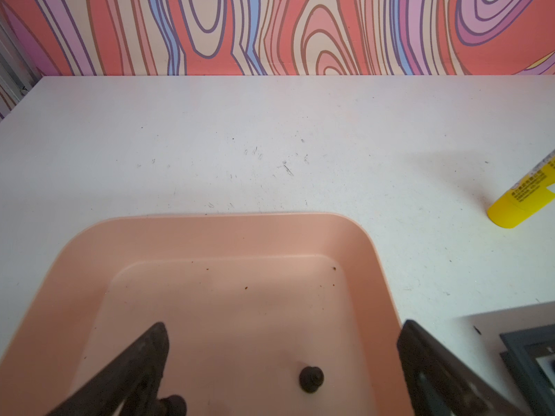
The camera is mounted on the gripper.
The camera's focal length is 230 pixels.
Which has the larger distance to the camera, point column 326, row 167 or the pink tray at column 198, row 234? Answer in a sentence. Between point column 326, row 167 and the pink tray at column 198, row 234, the object deeper in the scene is point column 326, row 167.
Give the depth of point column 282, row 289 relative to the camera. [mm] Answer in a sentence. Along the camera's viewing axis, point column 282, row 289 is 168 mm out.
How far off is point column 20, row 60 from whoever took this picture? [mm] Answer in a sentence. The image puts point column 20, row 60 at a depth of 335 mm.
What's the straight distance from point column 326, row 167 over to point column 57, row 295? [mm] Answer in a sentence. Taking depth into account, point column 326, row 167 and point column 57, row 295 are 229 mm apart.
